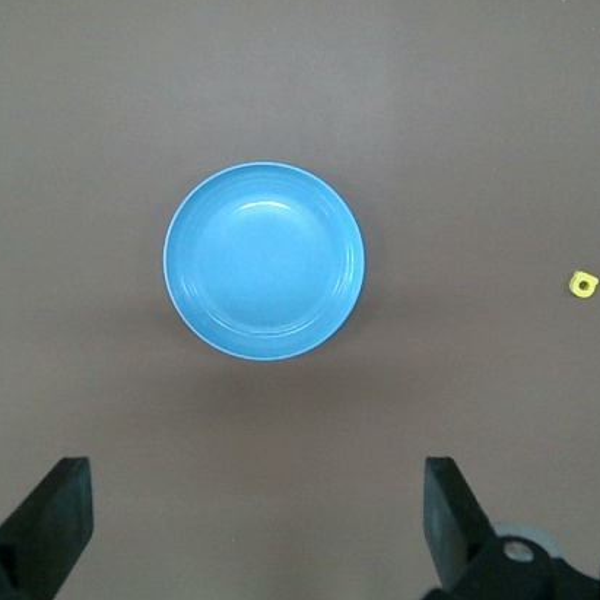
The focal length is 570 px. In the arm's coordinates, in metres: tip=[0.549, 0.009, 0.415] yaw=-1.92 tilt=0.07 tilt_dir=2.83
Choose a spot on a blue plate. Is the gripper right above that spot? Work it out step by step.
Blue plate: pixel (263, 245)
Spot straight below the gripper: (284, 252)
Gap right in the image ≈ -0.021 m
Gap up in the image ≈ 0.006 m
Image right, in the arm's axes = (cos(yaw), sin(yaw)) = (cos(-1.92), sin(-1.92)) = (-0.342, -0.940)
Image up, in the arm's axes = (-sin(yaw), cos(yaw)) = (0.940, -0.342)
Move = gap right × image right + gap up × image up = -0.021 × (-0.342, -0.940) + 0.006 × (0.940, -0.342) = (0.013, 0.018) m
New position = tip + move = (0.549, 0.009) + (0.013, 0.018) = (0.562, 0.027) m
Distance to move = √(0.013² + 0.018²) = 0.022 m
Lined up (within 0.02 m)? 0.022 ≥ 0.02, so no
